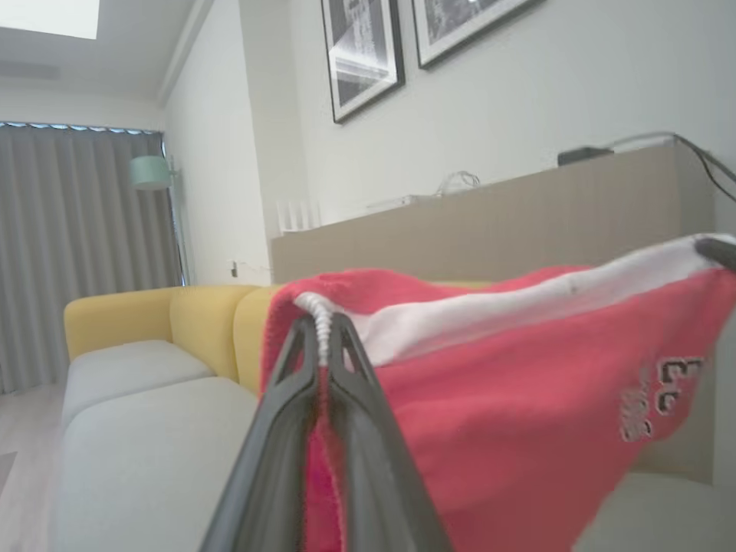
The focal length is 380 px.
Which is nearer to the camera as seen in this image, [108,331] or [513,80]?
[513,80]

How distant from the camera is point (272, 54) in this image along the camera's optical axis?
6.211 ft

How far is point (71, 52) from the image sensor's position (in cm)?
249.6

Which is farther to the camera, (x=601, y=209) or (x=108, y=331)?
(x=108, y=331)

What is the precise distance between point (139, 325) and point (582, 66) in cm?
261.2

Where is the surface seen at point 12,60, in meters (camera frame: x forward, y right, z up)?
(2.444, -2.646, 1.639)

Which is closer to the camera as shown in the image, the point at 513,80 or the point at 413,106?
the point at 513,80

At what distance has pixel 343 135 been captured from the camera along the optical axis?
1.742m

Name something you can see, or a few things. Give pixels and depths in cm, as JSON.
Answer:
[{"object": "red garment", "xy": [504, 399], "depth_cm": 14.2}]

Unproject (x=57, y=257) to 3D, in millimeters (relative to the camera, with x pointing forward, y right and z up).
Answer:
(2784, -2578, 159)

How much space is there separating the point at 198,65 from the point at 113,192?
1484 millimetres

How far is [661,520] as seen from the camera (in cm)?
51.0

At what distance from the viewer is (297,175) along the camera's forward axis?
1.942 m

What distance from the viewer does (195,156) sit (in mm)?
2640

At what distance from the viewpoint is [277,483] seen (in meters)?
0.058

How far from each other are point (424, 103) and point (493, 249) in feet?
2.406

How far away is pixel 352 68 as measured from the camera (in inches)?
62.73

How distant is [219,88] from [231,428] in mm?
2000
